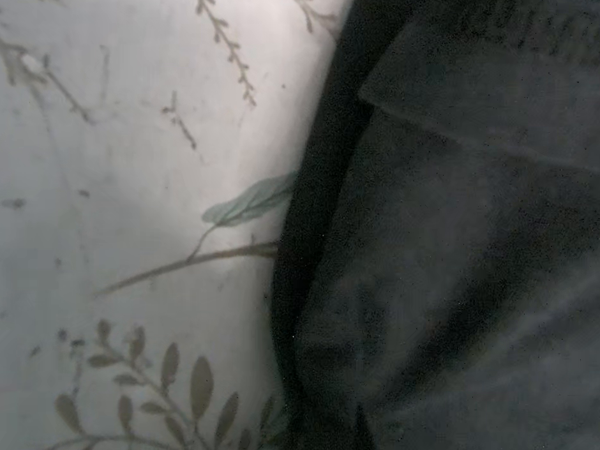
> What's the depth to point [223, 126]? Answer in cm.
8.9
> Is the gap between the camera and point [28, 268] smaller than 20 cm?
Yep
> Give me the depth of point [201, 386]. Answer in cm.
9.3
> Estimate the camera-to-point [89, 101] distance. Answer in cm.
7.9
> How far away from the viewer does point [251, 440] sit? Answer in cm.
9.9
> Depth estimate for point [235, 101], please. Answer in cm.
8.9
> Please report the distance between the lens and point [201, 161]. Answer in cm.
8.8
